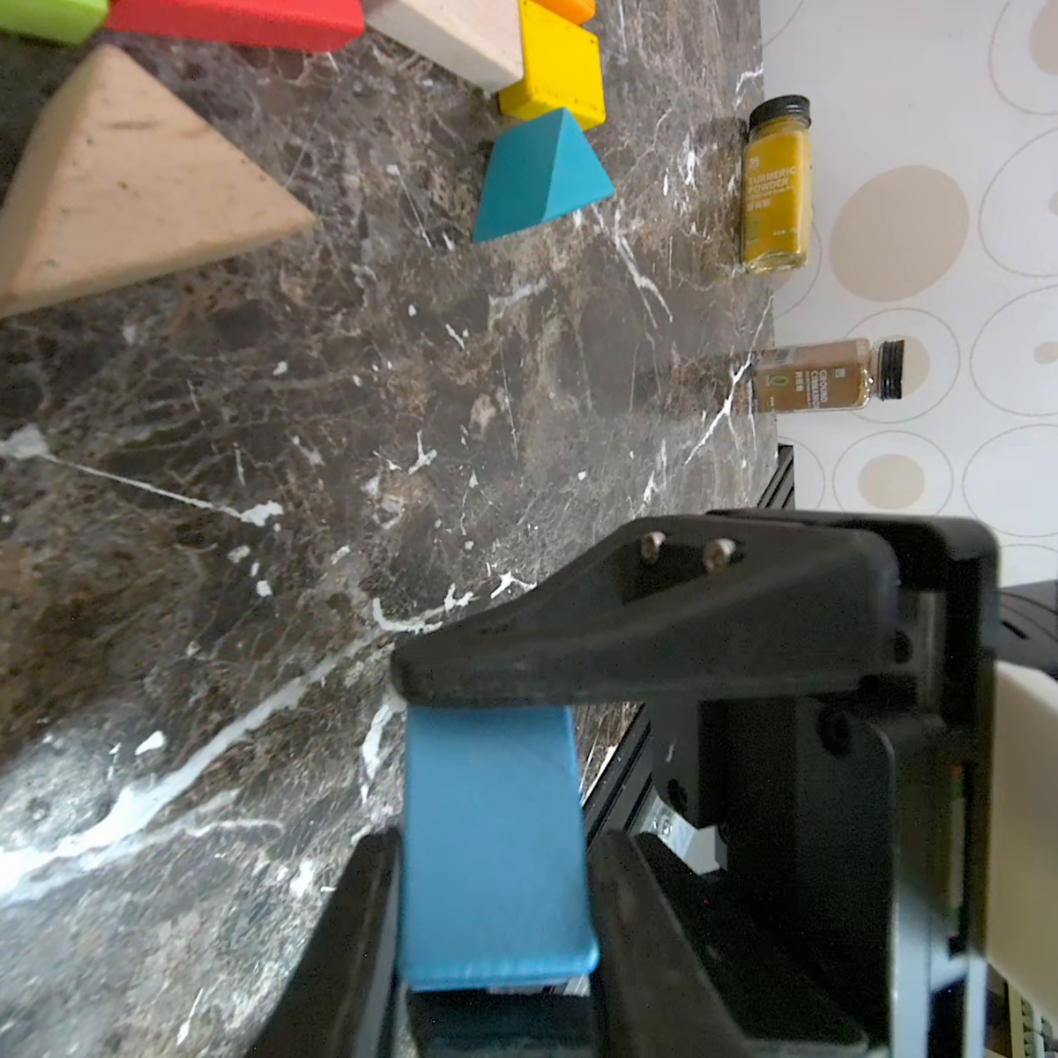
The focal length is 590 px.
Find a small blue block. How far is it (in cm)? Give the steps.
Position in the image: (495, 912)
Endpoints: (403, 850), (585, 848)
Apparent size = sqrt((585 - 403)^2 + (850 - 848)^2) = 182 px
True size: about 2.7 cm
Depth = focal length * true size / apparent size = 590 * 2.7 / 182 = 8.8 cm
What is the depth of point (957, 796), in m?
0.102
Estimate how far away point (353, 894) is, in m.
0.078
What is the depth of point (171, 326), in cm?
12.5
